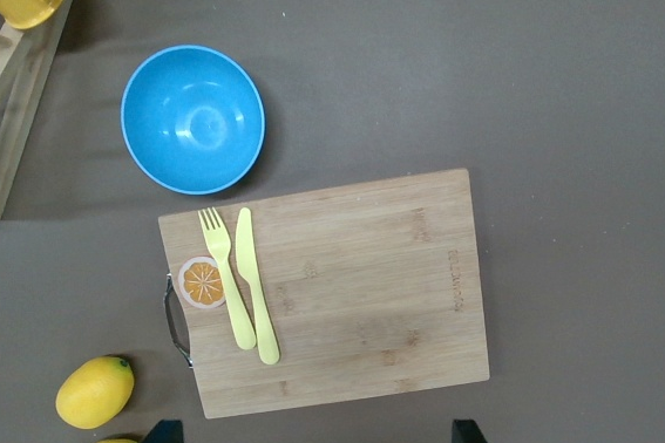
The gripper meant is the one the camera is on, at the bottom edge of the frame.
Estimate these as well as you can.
1. In the wrist camera image, what side-to-side and up-down translation aligns the tool tip with the yellow utensil located at (215, 230) (centimetres)? No need to be exact.
13 left, 6 up
2. Distance of the yellow utensil located at (215, 230) from the lens (centimetres)? No need to be exact. Leave out the unit.
48
